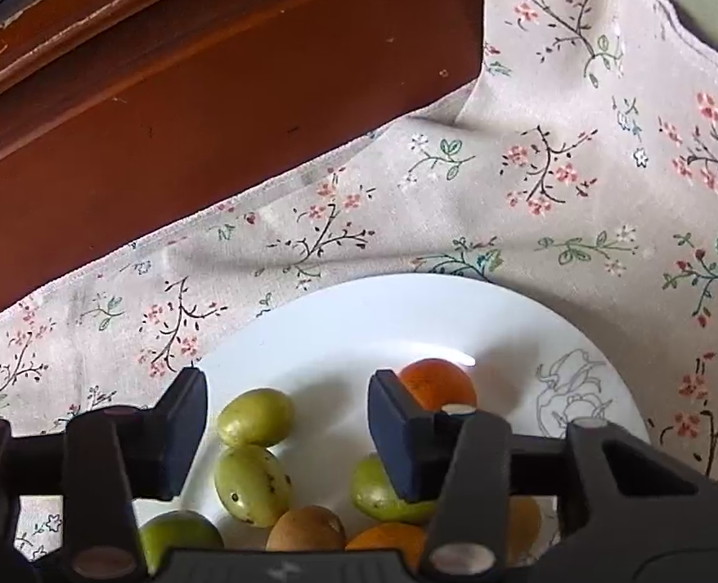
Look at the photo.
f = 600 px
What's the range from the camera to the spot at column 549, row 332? Somewhere near 219 mm.
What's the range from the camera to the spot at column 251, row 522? Somewhere near 200 mm.
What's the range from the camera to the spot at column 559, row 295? Somewhere near 234 mm.
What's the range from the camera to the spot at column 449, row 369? Somewhere near 204 mm.
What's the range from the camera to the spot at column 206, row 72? Somewhere near 280 mm.
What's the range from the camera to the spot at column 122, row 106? Somewhere near 281 mm.
